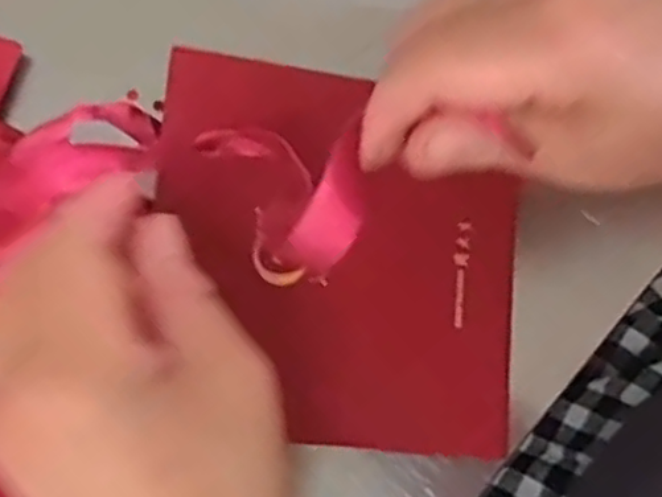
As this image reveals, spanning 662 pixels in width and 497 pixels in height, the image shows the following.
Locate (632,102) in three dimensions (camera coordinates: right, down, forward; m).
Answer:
(0.082, -0.039, 0.226)

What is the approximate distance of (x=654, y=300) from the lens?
0.490 metres

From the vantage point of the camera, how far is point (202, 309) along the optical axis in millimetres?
234

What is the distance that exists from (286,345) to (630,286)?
0.489ft

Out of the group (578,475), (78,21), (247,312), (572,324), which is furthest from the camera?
(78,21)

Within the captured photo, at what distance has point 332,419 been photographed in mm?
307

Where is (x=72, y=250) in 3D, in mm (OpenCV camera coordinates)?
(-67, 1, 217)

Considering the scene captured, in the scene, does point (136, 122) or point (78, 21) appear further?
point (78, 21)

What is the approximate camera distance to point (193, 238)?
30.6 centimetres

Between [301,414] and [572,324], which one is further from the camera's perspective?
[572,324]

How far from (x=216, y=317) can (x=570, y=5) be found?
4.98 inches

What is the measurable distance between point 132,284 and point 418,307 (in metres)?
0.133

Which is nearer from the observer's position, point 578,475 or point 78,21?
point 578,475

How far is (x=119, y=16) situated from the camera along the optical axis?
507 mm

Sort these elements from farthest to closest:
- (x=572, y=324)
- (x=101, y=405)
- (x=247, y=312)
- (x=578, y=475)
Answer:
1. (x=578, y=475)
2. (x=572, y=324)
3. (x=247, y=312)
4. (x=101, y=405)

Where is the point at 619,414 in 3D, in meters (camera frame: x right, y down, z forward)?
(0.149, 0.086, 0.433)

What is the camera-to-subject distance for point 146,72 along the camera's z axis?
0.523 m

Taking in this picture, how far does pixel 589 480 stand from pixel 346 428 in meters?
0.172

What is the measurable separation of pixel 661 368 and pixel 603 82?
263 mm

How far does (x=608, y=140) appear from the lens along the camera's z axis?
232mm

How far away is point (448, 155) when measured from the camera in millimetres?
243

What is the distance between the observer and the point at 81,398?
20.2 cm

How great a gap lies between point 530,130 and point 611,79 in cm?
2.5
